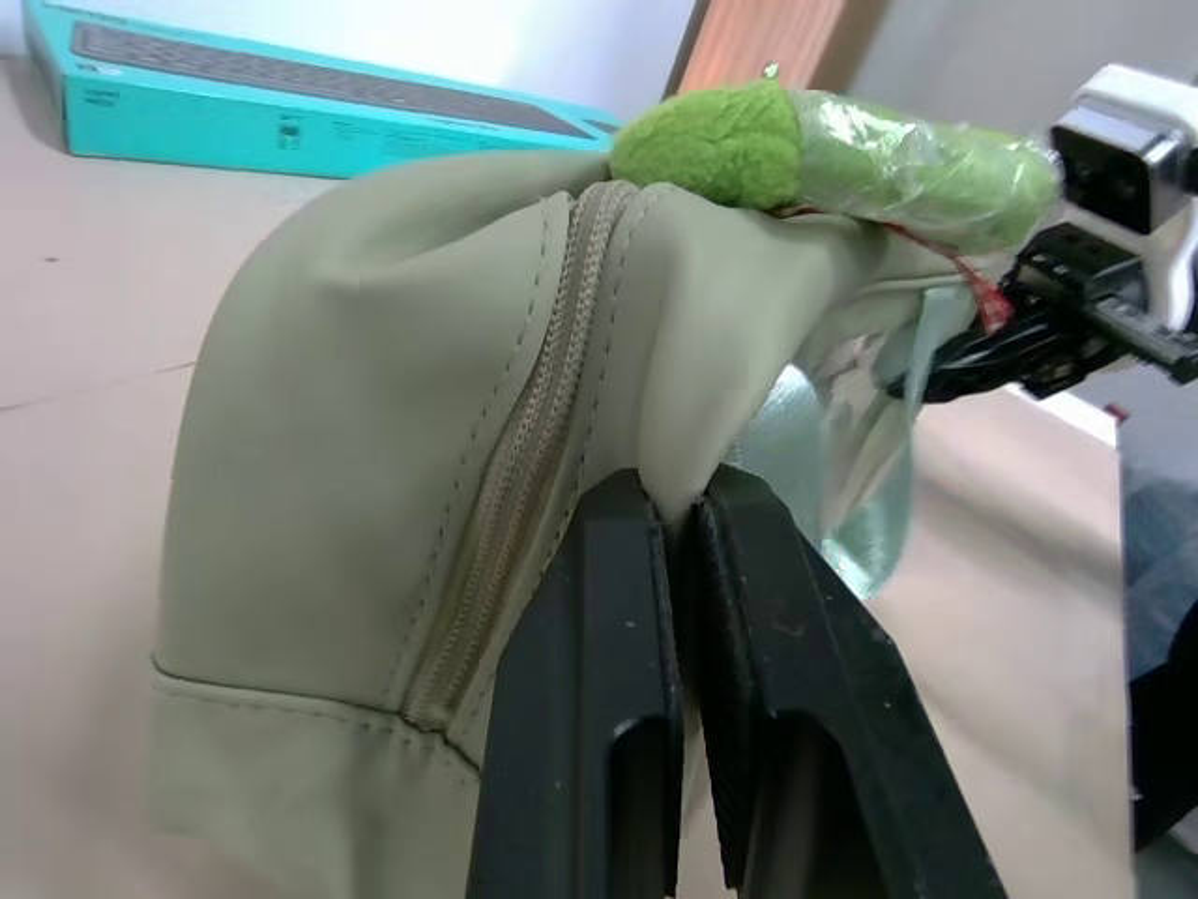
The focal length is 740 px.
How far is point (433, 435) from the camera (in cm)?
10.2
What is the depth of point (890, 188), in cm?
10.9
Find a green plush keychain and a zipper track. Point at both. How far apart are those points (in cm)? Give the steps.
Green plush keychain: at (762, 145), depth ~ 10.4 cm
Zipper track: at (521, 469), depth ~ 10.2 cm
Gap in the image plane ~ 5.7 cm
Depth gap = 10.4 - 10.2 = 0.2 cm
Straight-line distance = sqrt(gap in the image plane**2 + depth gap**2) = sqrt(5.7**2 + 0.2**2) = 5.7 cm
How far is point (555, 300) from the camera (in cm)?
9.8
